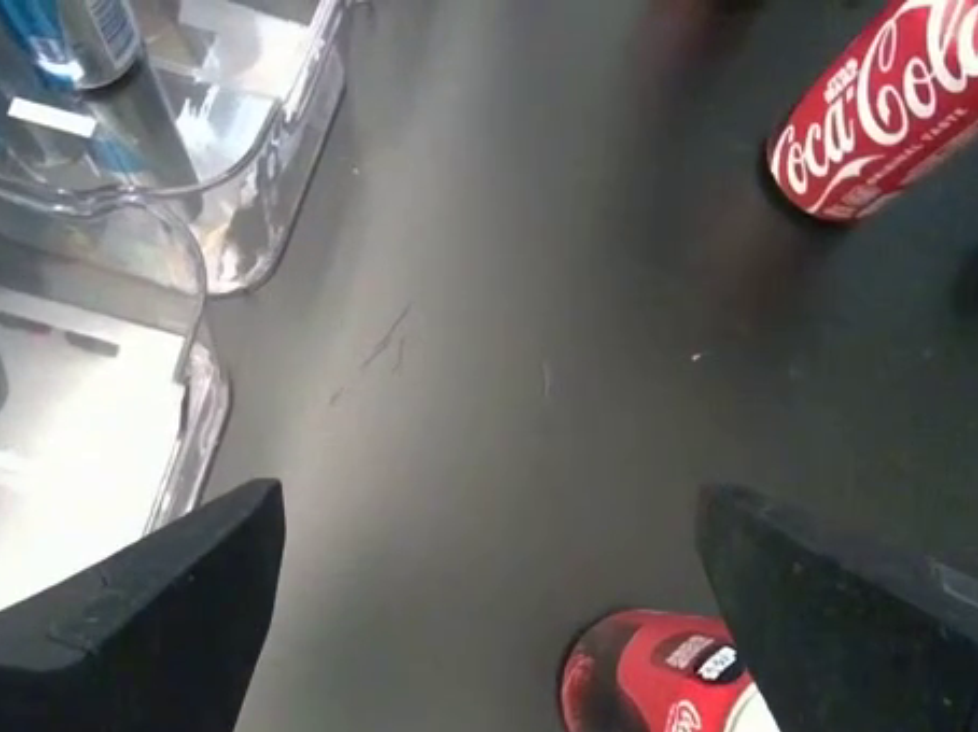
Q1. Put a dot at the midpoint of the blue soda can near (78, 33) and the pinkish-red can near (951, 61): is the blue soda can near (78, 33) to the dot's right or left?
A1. Left

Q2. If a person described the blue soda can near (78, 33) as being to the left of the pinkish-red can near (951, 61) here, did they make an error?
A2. No

